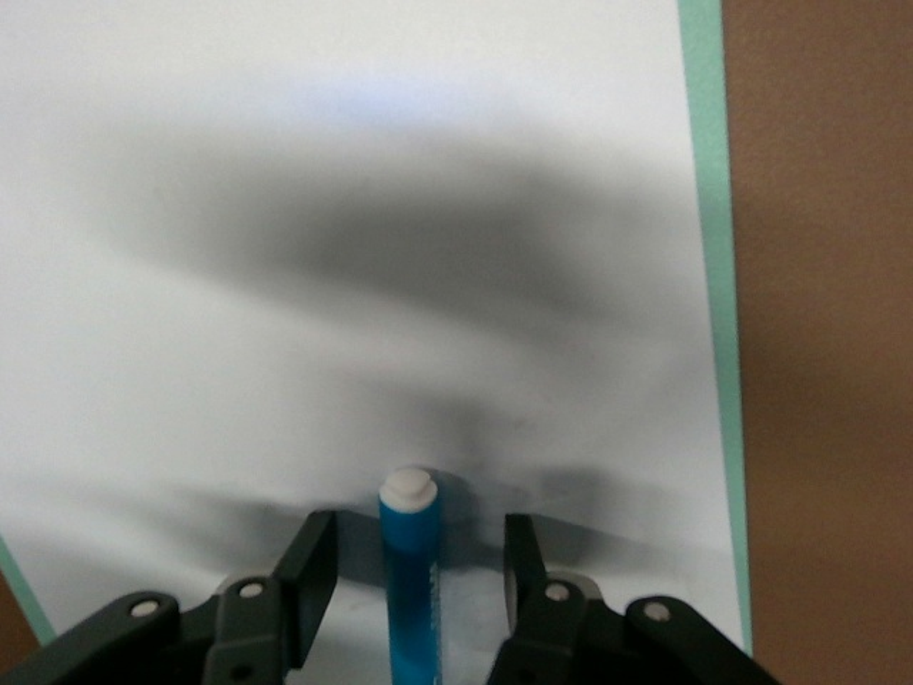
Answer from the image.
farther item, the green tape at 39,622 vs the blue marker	the green tape
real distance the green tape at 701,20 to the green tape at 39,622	25.0cm
